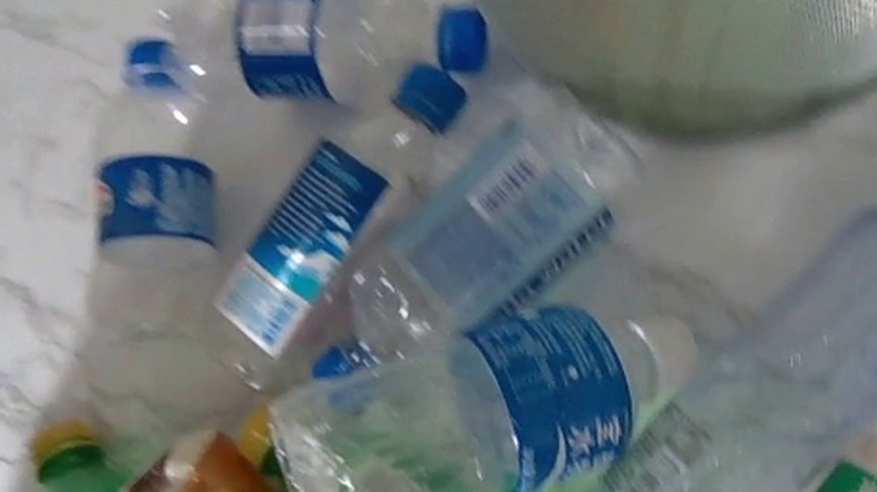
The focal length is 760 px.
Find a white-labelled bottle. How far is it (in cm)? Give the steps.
Position in the image: (278, 301)
Edge pixels: (240, 372), (440, 71)
Size in pixels = √((440 − 240)² + (372 − 71)²) = 361 px
Real size ≈ 16.0 cm
Distance from the camera = focal length × real size ÷ size in pixels = 760 × 16.0 ÷ 361 = 33.7 cm
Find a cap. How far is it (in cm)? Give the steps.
Position in the image: (431, 96)
Edge pixels: (404, 79), (457, 114)
Size in pixels = √((457 − 404)² + (114 − 79)²) = 64 px
Real size ≈ 2.8 cm
Distance from the camera = focal length × real size ÷ size in pixels = 760 × 2.8 ÷ 64 = 33.2 cm
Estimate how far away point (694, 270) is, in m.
0.320
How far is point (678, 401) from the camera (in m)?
0.274
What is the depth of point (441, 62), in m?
0.346
